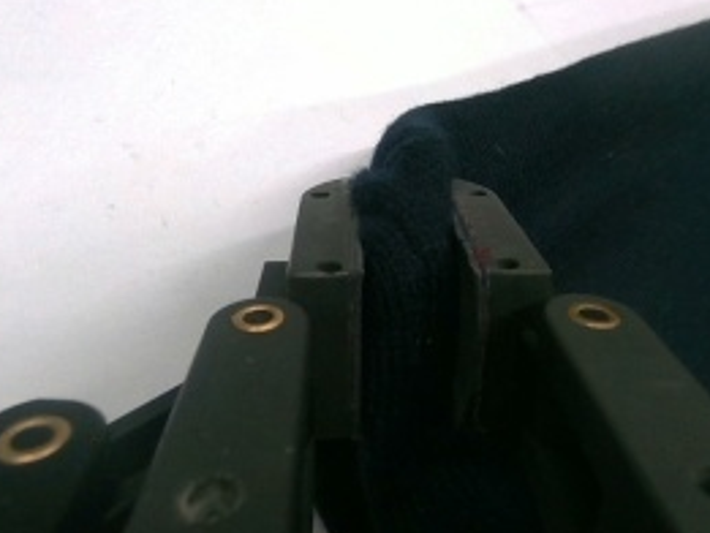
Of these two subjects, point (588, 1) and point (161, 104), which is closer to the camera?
point (161, 104)

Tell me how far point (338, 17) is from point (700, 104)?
10.0 cm

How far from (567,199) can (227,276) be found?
74 millimetres

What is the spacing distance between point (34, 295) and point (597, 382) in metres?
0.10

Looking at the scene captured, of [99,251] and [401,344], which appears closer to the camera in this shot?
[401,344]

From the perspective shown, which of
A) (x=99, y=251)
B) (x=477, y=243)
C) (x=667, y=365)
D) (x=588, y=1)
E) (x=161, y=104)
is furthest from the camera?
(x=588, y=1)

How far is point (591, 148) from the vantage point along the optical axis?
0.449ft

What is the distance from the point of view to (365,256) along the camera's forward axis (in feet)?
0.31

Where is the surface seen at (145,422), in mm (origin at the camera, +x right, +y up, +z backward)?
(-25, -19, -70)

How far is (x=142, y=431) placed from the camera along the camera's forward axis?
6.9 centimetres

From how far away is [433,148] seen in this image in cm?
10.9

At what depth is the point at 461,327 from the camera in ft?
0.30

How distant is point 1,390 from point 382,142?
0.263 ft

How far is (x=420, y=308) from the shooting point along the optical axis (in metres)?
0.09

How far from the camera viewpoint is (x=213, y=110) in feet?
0.46

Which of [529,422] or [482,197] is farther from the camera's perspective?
[482,197]

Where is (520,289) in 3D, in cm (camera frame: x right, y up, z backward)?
(2.3, -0.3, -8.3)

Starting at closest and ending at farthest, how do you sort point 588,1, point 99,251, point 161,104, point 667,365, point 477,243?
point 667,365 < point 477,243 < point 99,251 < point 161,104 < point 588,1

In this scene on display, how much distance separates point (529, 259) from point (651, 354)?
0.075 ft

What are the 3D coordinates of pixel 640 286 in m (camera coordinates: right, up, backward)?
(0.058, -0.004, -0.118)

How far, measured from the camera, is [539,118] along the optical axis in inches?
5.26

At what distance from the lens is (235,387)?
0.06 metres

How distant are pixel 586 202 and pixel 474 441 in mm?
64
